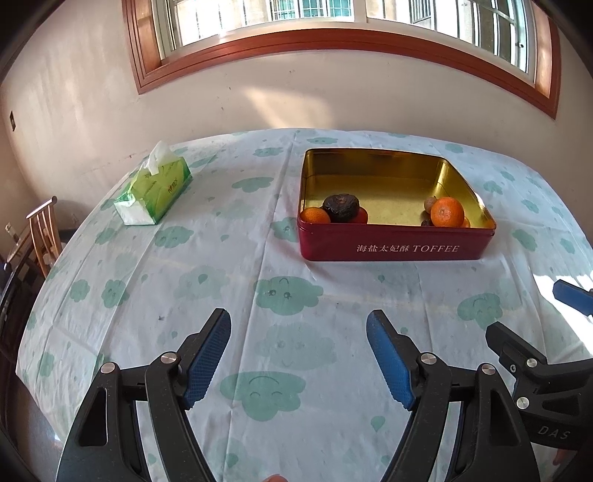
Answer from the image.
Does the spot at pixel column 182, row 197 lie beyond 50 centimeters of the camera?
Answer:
No
